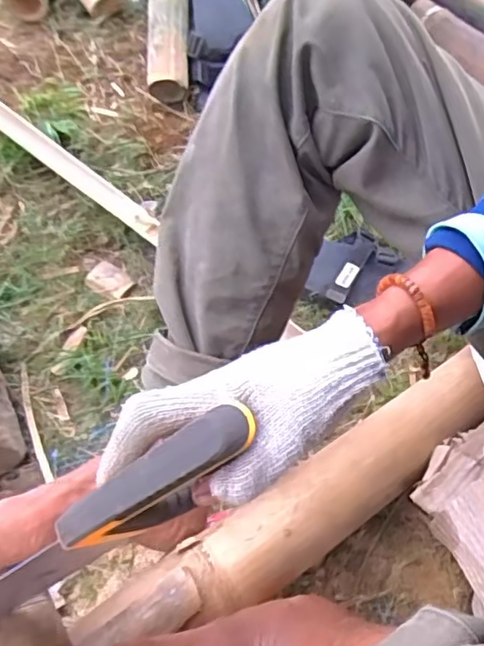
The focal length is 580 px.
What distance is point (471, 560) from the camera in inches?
20.59

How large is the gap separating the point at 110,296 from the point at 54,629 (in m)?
0.465

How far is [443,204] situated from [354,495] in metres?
0.296

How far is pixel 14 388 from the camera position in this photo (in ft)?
2.596

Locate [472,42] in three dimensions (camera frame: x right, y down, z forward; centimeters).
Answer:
(33.5, -40.1, 79.0)

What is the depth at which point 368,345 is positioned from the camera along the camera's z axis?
0.337m

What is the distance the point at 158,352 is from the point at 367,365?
0.248 metres

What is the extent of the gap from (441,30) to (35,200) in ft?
2.029

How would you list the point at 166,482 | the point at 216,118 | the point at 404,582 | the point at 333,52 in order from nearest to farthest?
the point at 166,482 → the point at 333,52 → the point at 216,118 → the point at 404,582

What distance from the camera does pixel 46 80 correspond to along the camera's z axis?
93.0cm

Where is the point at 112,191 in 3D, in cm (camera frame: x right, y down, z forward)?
(-15.9, -17.6, 84.2)

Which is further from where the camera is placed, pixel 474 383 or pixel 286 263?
pixel 474 383

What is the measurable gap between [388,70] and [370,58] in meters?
0.015

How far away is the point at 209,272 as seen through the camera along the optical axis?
49.3 centimetres

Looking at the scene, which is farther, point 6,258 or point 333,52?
point 6,258

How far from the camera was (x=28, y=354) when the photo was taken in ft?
2.640

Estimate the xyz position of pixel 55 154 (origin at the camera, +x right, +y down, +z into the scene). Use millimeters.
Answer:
(-235, -226, 865)

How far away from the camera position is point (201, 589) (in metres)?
0.511

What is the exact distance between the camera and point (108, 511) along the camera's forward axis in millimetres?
328

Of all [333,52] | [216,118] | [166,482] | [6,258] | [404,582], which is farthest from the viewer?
[6,258]

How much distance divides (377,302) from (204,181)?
200mm

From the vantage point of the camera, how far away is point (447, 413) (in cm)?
60.9

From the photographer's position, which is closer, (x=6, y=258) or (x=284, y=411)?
(x=284, y=411)
